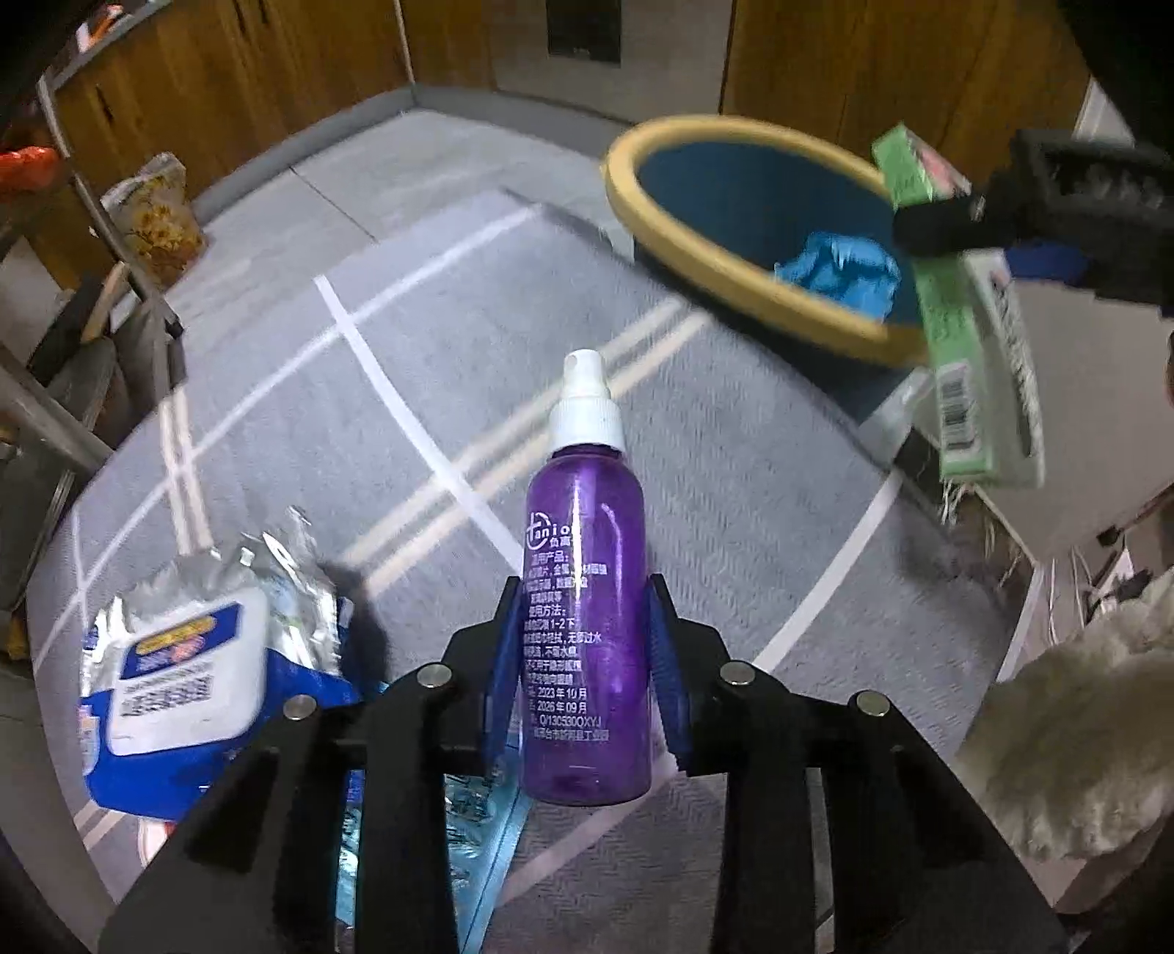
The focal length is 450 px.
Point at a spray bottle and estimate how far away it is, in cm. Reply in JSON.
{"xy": [585, 664], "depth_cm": 9.2}
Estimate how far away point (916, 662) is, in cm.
12.6
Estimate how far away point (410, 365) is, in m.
0.193
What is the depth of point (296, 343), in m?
0.204
